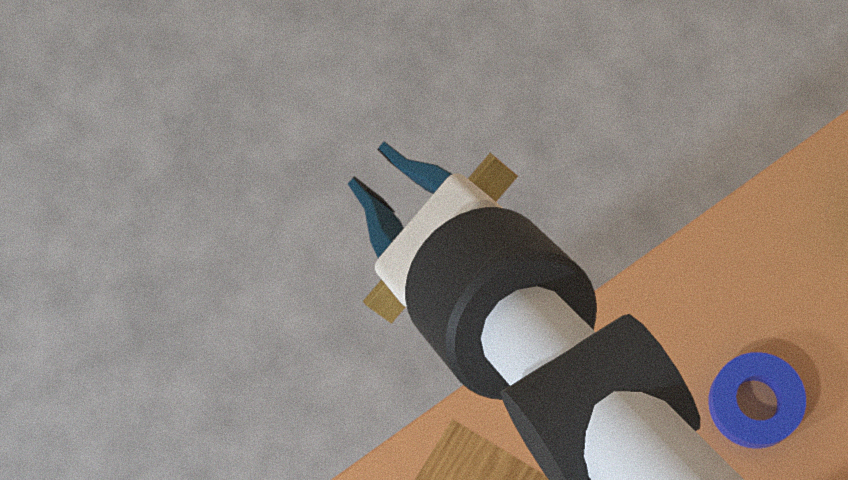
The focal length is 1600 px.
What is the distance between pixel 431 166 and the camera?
79.0 cm

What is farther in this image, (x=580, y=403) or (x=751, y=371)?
(x=751, y=371)

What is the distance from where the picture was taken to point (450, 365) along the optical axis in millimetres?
689

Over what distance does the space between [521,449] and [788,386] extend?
0.626 ft

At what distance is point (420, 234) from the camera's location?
0.744 m

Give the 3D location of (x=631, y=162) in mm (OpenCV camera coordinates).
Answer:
(270, -101, 2082)

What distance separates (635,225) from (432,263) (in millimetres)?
1382

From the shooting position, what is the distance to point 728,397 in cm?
111.0

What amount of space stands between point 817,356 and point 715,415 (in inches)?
3.55

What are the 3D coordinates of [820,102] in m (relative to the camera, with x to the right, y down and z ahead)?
(0.521, -0.181, 2.100)

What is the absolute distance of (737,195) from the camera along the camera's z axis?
1.171 metres

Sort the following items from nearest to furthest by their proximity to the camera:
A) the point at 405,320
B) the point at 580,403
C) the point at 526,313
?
the point at 580,403
the point at 526,313
the point at 405,320

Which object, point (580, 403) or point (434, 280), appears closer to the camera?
point (580, 403)

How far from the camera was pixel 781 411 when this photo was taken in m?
1.107

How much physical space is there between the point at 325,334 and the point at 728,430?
98.2cm

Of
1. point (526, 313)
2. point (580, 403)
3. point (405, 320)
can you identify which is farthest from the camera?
point (405, 320)

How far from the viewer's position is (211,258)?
2.058 m

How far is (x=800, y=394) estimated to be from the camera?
1110 mm

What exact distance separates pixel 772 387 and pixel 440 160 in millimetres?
1010

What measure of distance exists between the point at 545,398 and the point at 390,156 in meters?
0.245

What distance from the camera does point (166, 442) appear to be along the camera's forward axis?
1991mm

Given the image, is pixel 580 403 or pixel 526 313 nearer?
pixel 580 403

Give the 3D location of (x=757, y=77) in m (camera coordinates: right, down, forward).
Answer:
(0.441, -0.215, 2.112)
